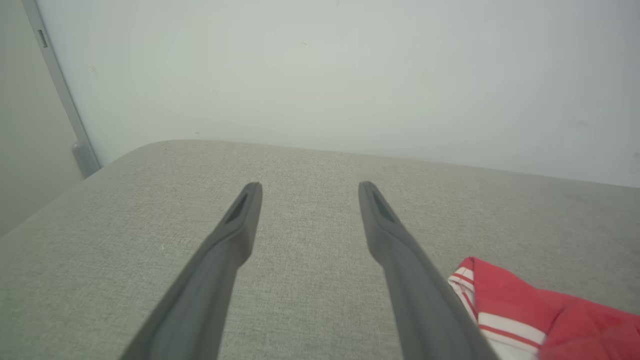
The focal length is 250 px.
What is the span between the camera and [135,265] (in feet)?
0.701

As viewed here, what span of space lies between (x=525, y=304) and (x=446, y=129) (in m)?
0.440

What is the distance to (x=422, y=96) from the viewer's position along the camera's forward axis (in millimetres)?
529

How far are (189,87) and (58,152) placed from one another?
1.341 ft

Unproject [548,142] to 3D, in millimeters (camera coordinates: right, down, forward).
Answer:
(536, -66, 555)

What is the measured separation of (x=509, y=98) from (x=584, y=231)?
0.333 meters

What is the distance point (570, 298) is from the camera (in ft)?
0.658

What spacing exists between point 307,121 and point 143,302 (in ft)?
1.519

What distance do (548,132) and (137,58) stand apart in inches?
37.53

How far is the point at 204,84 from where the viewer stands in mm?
562

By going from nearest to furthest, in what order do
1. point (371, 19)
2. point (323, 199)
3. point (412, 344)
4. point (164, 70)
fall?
point (412, 344) < point (323, 199) < point (371, 19) < point (164, 70)

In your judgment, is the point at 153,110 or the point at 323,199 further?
the point at 153,110

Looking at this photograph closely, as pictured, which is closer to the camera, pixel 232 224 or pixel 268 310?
pixel 232 224

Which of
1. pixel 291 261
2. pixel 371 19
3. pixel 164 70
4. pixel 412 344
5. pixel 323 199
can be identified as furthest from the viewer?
pixel 164 70

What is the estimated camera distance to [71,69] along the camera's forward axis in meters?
0.578

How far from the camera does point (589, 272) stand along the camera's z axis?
234 millimetres

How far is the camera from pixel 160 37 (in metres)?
0.519

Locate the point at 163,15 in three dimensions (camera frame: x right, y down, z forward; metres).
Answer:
(-0.321, -0.320, 0.496)

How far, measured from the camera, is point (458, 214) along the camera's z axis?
300 mm

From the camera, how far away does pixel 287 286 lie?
0.206 meters

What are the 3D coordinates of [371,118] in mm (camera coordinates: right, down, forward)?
(121, -119, 563)

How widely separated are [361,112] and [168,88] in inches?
17.94

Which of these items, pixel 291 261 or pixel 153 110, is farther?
pixel 153 110
